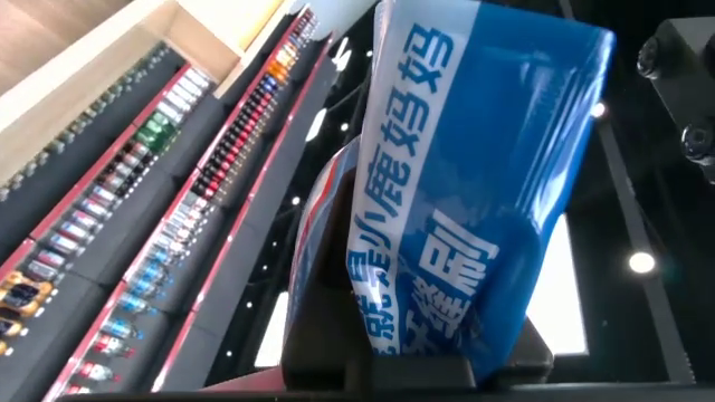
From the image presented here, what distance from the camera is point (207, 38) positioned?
821mm

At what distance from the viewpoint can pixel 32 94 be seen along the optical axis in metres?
0.432
